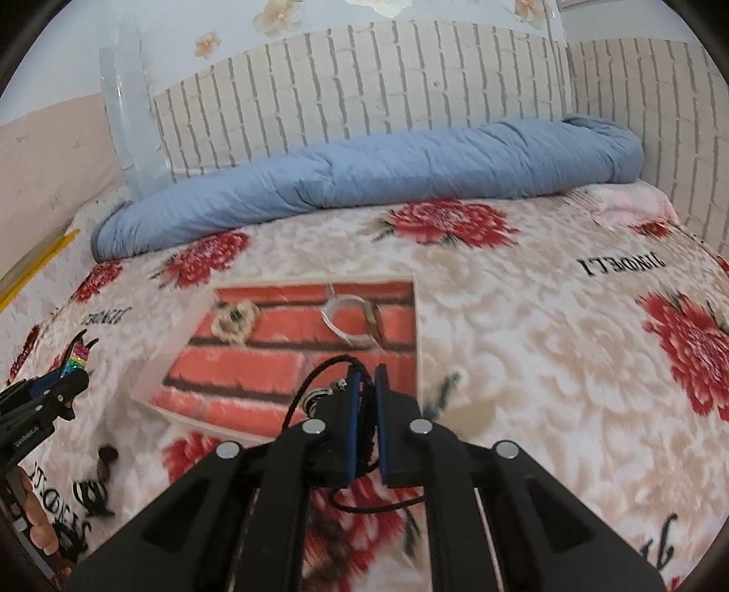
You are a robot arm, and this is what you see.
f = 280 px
camera-to-pixel (347, 434) distance - 2.9 in
camera depth of pixel (515, 328) - 11.6 in
depth reading for pixel (516, 82) - 29.7 in
